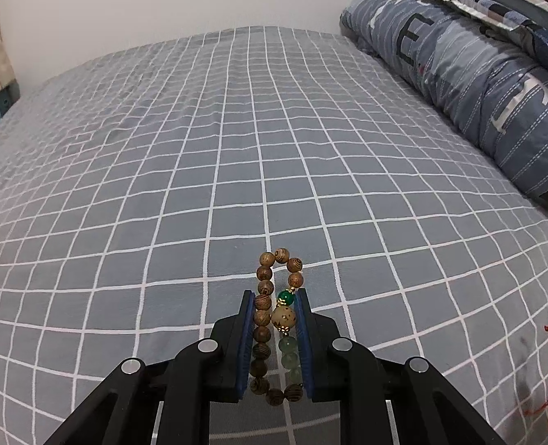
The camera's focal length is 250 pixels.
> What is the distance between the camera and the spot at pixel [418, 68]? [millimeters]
Roughly 444 mm.
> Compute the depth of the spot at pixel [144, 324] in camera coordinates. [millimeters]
Roughly 149 mm.
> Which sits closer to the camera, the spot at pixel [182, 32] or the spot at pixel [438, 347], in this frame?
The spot at pixel [438, 347].
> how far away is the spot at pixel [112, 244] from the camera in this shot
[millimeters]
Roughly 195 mm.
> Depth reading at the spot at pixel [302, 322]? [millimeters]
Roughly 88 mm.
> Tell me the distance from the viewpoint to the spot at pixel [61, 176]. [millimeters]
Roughly 272 mm.
